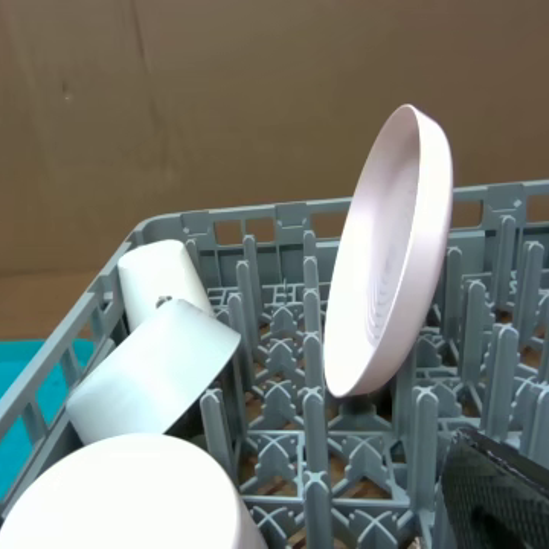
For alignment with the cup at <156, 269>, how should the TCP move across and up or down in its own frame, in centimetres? Left: 4.0 centimetres / down: 8.8 centimetres
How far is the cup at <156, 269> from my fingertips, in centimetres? About 29.8 centimetres
